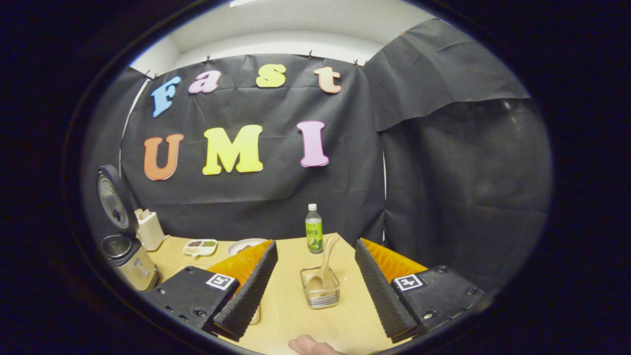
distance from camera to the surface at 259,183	82 centimeters
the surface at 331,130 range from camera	90 centimeters
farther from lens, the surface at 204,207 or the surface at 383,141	the surface at 383,141
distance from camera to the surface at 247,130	81 centimeters
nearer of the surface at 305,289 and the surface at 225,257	the surface at 305,289
